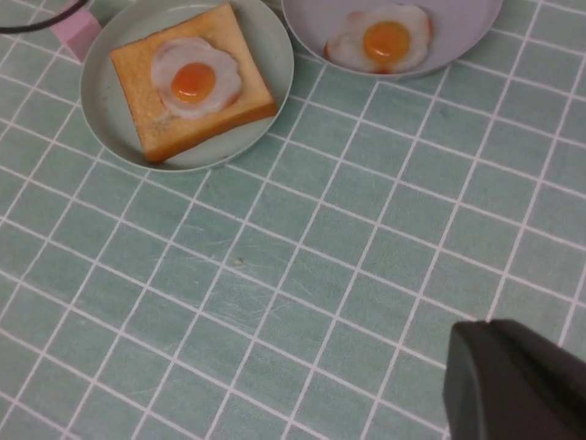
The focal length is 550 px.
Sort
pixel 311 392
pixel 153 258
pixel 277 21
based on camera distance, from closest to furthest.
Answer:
pixel 311 392
pixel 153 258
pixel 277 21

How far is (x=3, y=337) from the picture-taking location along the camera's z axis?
1.408 ft

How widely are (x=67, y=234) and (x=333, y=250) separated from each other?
8.74 inches

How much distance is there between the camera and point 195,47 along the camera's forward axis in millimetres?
476

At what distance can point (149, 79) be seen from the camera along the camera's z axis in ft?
1.549

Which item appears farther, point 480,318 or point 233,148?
point 233,148

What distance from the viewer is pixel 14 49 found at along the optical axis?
532 millimetres

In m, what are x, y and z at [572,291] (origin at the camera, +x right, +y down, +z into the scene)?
(0.196, 0.050, 0.401)

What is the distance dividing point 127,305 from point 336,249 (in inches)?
6.66

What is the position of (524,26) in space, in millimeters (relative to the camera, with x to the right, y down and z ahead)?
(195, -163, 484)

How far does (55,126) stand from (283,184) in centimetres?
21.9

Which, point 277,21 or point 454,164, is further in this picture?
point 277,21

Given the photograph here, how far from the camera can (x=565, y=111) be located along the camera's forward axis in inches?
17.79

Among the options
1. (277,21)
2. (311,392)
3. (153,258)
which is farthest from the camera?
(277,21)

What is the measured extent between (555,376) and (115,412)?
37.3 centimetres

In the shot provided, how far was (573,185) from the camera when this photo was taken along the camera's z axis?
429 mm

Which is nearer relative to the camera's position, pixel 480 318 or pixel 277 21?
pixel 480 318

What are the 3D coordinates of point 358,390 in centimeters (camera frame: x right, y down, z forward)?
(4.6, 12.0, 39.0)

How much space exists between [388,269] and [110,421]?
0.233m

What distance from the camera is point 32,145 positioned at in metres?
0.490

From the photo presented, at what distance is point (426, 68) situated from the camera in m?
0.455

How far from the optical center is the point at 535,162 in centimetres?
43.9

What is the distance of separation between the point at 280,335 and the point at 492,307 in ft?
0.501
